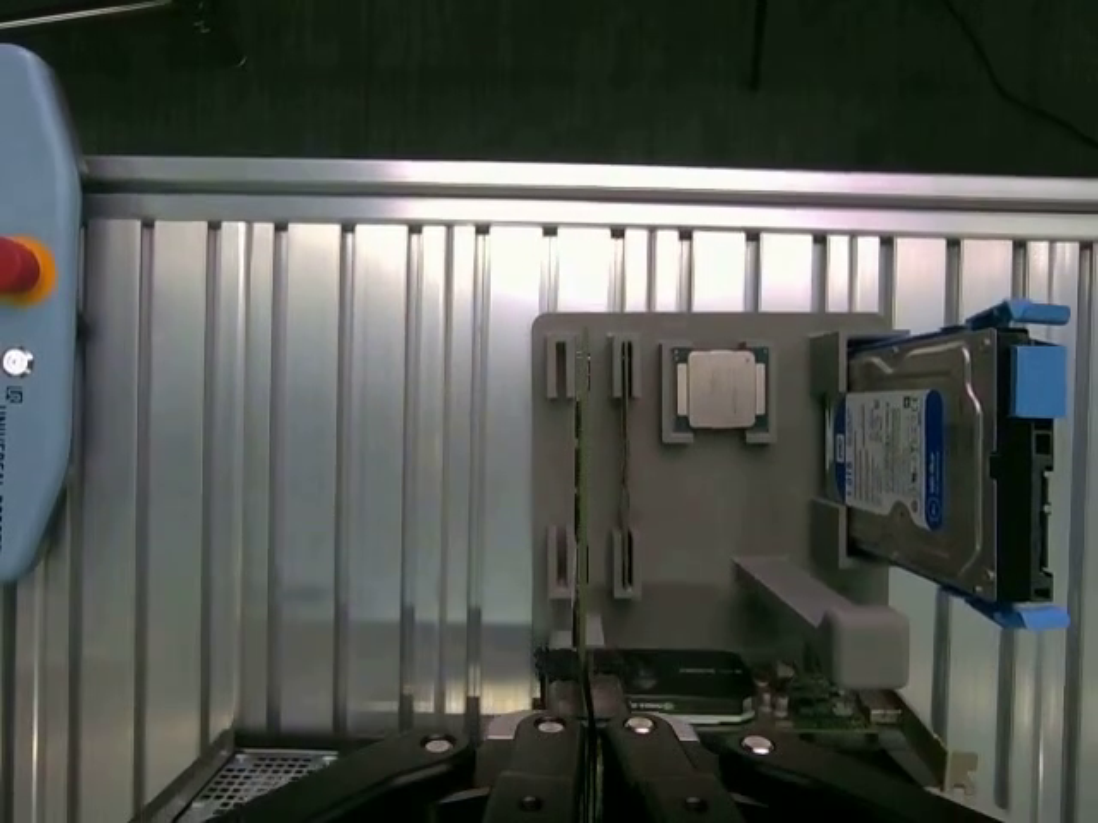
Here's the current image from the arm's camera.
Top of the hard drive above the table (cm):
16.0
